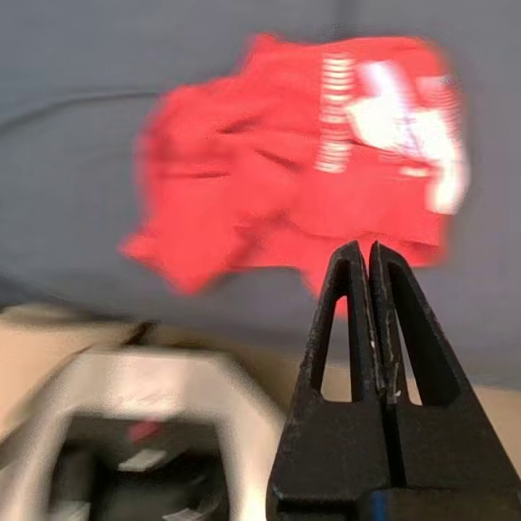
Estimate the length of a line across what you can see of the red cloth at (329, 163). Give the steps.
Actual span ≈ 29.1 cm
Edges: (138, 163), (464, 163)
Span in pixels = 464 − 138 = 326 px
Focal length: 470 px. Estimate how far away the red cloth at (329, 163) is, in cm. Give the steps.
Depth = focal length × actual span / span in pixels = 470 × 29.1 / 326 = 42.0 cm
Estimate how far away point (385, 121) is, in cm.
39.8
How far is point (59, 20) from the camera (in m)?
0.457
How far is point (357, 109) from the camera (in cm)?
39.9
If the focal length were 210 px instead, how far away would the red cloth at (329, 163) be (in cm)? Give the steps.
Depth = focal length × actual span / span in pixels = 210 × 29.1 / 326 = 18.7 cm
